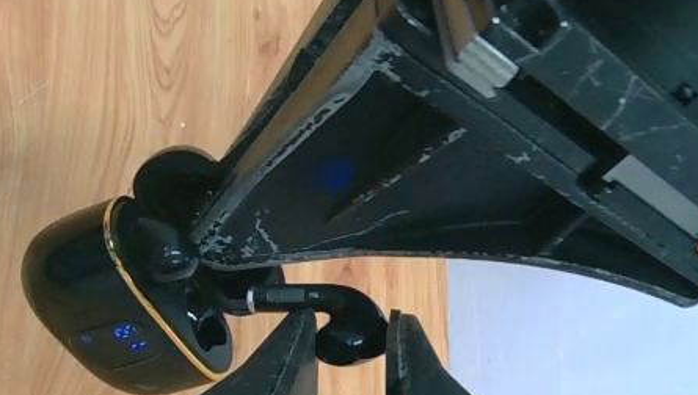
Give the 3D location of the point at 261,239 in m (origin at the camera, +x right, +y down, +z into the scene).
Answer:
(-0.021, 0.010, 0.160)

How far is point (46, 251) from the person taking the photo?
14.6 cm

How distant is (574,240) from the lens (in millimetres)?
151

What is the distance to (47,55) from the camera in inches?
12.14

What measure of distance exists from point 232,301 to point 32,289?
0.047 m

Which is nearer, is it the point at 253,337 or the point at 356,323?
the point at 356,323

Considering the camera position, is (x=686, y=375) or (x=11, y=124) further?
(x=686, y=375)

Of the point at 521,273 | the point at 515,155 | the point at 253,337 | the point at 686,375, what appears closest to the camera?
the point at 515,155

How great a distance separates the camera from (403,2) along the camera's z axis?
115 millimetres

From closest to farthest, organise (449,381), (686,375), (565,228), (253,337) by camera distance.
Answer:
(449,381)
(565,228)
(253,337)
(686,375)

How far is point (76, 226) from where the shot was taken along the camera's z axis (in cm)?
14.6

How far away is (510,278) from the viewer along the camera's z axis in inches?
22.51

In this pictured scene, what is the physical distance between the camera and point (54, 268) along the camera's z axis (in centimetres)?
14.5

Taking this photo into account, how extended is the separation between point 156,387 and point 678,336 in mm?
443

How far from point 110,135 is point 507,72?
0.268m

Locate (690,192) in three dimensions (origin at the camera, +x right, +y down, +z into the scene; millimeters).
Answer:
(63, -1, 122)

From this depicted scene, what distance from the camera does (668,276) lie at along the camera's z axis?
0.149 m

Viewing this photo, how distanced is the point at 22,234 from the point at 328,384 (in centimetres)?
22.7

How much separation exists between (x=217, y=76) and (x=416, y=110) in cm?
27.7

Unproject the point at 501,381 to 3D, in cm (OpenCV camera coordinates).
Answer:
(13.0, 15.7, 55.8)

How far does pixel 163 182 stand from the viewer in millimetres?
157

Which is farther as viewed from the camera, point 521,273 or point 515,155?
point 521,273

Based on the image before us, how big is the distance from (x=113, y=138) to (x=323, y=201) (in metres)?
0.209
